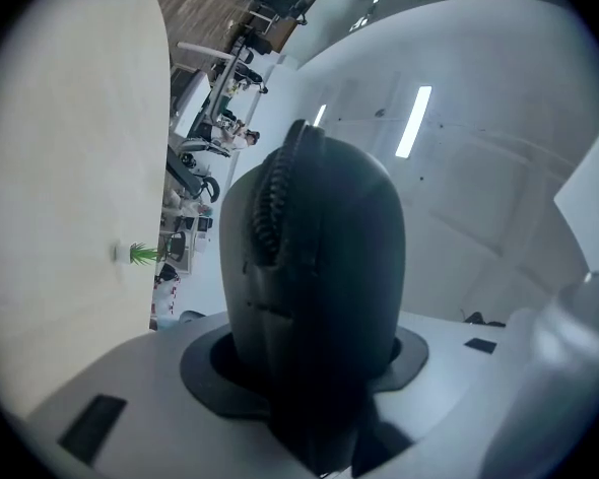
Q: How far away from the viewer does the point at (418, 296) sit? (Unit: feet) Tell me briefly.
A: Close to 6.8 ft.
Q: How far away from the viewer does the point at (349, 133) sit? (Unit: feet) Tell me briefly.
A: Close to 10.2 ft.
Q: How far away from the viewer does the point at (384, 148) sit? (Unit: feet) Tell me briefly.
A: Close to 8.2 ft.
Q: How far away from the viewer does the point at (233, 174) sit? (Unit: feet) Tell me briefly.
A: Close to 13.3 ft.
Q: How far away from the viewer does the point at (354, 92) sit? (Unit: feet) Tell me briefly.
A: Close to 9.3 ft.
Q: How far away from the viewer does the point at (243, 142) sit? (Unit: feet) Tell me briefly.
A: Close to 6.4 ft.
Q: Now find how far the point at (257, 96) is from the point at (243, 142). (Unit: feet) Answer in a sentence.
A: I'd say 9.1 ft.
